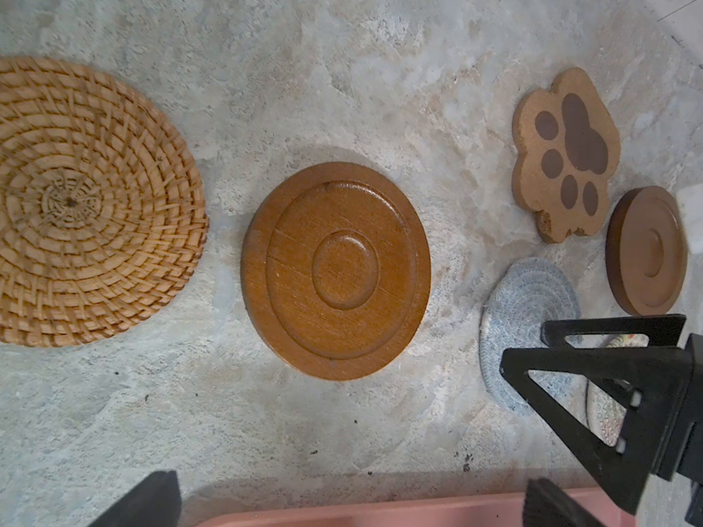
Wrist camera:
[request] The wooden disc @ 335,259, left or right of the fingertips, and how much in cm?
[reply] Left by 0.8 cm.
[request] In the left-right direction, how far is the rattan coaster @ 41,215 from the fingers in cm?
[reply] Left by 12.2 cm.
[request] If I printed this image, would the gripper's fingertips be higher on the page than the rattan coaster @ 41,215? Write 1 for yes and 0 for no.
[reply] 0.
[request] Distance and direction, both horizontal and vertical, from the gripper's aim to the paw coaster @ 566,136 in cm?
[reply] Right by 16.9 cm / up by 4.6 cm.
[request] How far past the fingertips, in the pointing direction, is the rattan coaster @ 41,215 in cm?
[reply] 8.3 cm.
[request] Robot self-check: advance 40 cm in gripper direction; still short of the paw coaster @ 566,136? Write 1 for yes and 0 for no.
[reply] 0
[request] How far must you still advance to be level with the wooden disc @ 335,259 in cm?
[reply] 12.4 cm.
